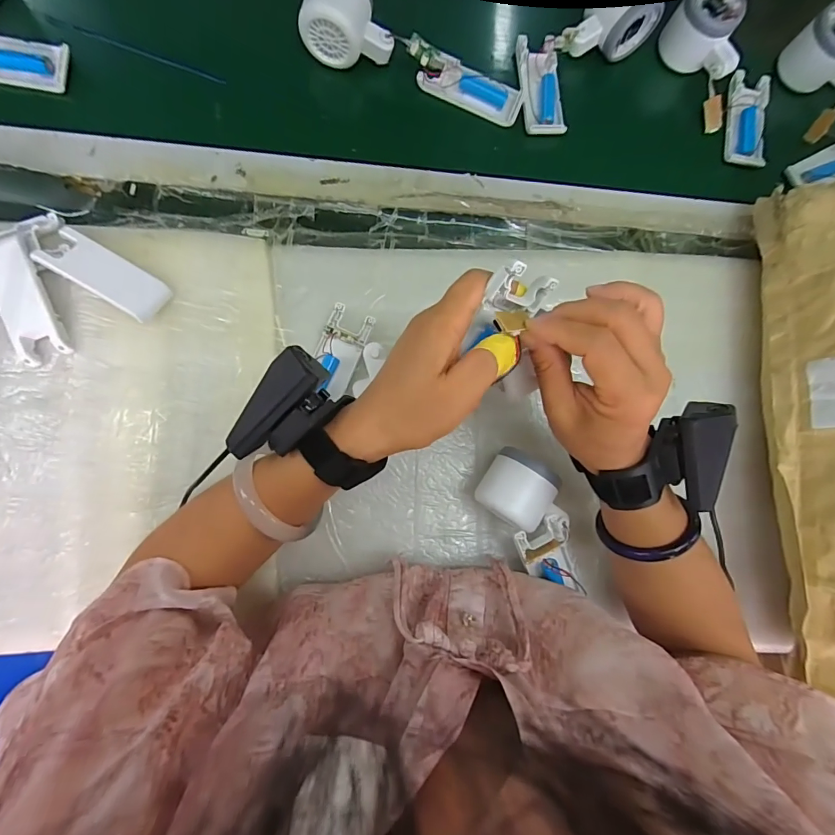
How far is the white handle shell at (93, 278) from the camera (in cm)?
35.8
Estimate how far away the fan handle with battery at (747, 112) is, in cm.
45.3
